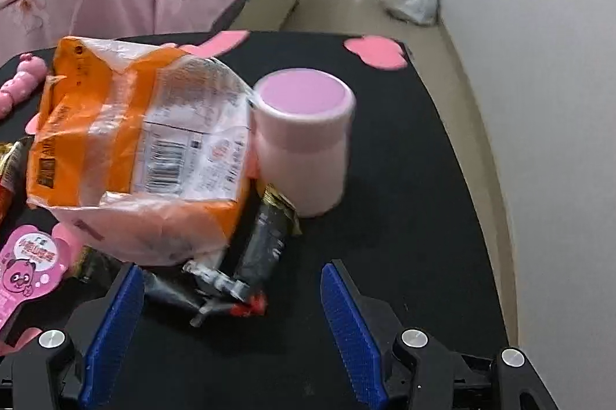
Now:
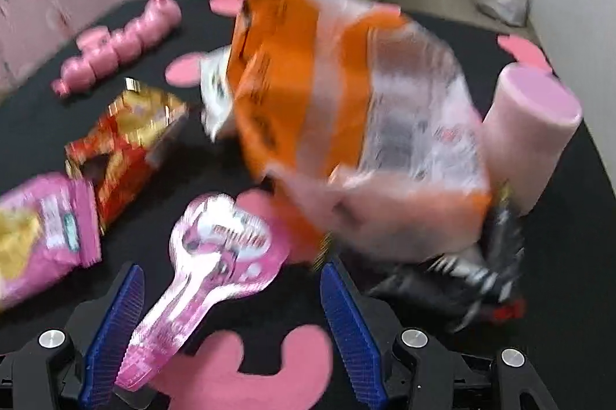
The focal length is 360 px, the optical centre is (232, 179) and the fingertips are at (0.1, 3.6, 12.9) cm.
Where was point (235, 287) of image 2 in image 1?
[32, 292]
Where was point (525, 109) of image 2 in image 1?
[269, 115]
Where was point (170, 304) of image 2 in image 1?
out of view
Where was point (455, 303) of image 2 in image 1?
[195, 300]
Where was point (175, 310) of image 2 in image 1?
out of view
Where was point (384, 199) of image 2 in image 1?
[113, 216]
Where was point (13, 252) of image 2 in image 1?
out of view
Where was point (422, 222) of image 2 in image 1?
[148, 231]
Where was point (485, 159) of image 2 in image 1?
[247, 167]
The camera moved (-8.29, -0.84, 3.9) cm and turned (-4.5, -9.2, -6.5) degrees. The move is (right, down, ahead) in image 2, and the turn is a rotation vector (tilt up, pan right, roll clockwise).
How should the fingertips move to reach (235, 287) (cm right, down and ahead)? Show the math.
In image 1: (32, 292)
Lens distortion: too large to triangulate
Estimated depth ≈ 13.8 cm
Right of the camera ≈ 0.1 cm
Down from the camera ≈ 4.3 cm
From the fingertips = (right, down, depth) - fingertips = (0.1, 4.3, 13.8) - (0.1, 3.6, 12.9) = (0.0, 0.7, 0.9) cm
Between the fingers? maybe
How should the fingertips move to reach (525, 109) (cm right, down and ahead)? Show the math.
In image 1: (269, 115)
Lens distortion: too large to triangulate
Estimated depth ≈ 11.8 cm
Right of the camera ≈ 13.0 cm
Down from the camera ≈ -3.1 cm
From the fingertips = (right, down, depth) - fingertips = (13.0, -3.1, 11.8) - (0.1, 3.6, 12.9) = (12.9, -6.7, -1.1) cm
Between the fingers? no
